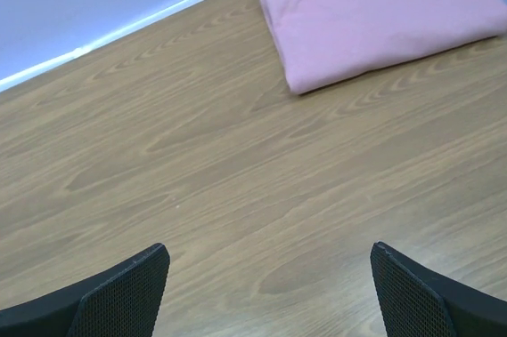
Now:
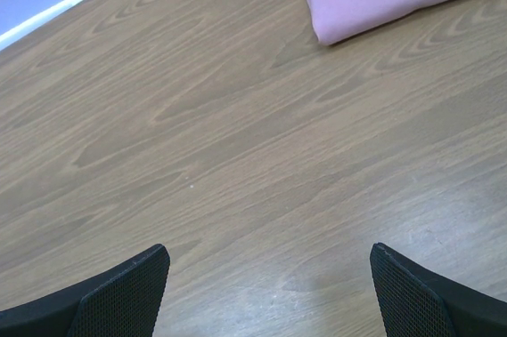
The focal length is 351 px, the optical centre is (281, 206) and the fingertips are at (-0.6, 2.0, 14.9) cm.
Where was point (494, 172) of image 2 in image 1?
[431, 191]
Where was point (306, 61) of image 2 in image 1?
[279, 107]
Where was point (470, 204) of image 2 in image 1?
[414, 216]
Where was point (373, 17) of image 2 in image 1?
[334, 74]
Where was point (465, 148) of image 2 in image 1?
[408, 174]
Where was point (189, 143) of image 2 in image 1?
[176, 170]
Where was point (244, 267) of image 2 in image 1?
[223, 274]
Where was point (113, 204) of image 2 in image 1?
[102, 223]
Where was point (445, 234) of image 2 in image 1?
[395, 241]
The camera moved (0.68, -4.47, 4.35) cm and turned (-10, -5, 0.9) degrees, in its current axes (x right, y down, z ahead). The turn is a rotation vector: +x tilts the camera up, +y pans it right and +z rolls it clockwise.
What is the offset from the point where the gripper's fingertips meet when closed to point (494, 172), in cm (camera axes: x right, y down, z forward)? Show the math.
In image 1: (431, 191)
Lens distortion: small
Without the rotation = (431, 191) rotated by (10, 5, -0.9) degrees = (472, 124)
Disparity in y = 124 - 172 = -48 px
Pixels from centre = 124 - 206 = -82 px
Depth = (focal length · move down - pixels from centre · move ahead) / disparity = (351 · (-4.47) - (-82) · 4.35) / (-48) = (-1568.97 - (-356.7)) / (-48) = -1212.27 / (-48) = 25.3 cm
Right of the camera ≈ 15.6 cm
Down from the camera ≈ -2.5 cm
Offset = (right, down, depth) - fingertips = (15.6, -2.5, 25.3) - (-0.6, 2.0, 14.9) = (16.2, -4.5, 10.4) cm
Would the fingertips close on that exact spot? no
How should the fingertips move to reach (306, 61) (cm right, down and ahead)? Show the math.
In image 1: (279, 107)
Lens distortion: small
Without the rotation = (279, 107) rotated by (10, 5, -0.9) degrees = (309, 36)
Disparity in y = 36 - 61 = -25 px
Pixels from centre = 36 - 206 = -170 px
Depth = (focal length · move down - pixels from centre · move ahead) / disparity = (351 · (-4.47) - (-170) · 4.35) / (-25) = (-1568.97 - (-739.5)) / (-25) = -829.47 / (-25) = 33.2 cm
Right of the camera = (x - centre x) · depth / focal length = (306 - 281) · 33.2 / 351 = 2.4 cm
Down from the camera = (y - centre y) · depth / focal length = (61 - 206) · 33.2 / 351 = -13.7 cm
Offset = (right, down, depth) - fingertips = (2.4, -13.7, 33.2) - (-0.6, 2.0, 14.9) = (3.0, -15.7, 18.3) cm
Would the fingertips close on that exact spot? no
